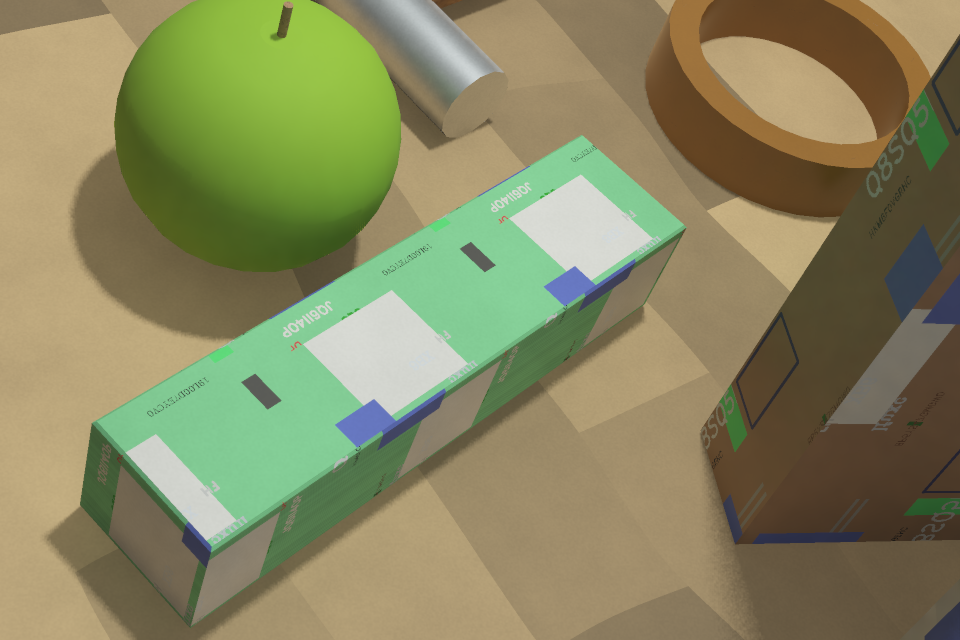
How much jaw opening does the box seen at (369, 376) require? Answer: 0.055 metres
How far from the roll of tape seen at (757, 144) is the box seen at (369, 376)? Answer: 0.179 metres
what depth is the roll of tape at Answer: 0.513 metres
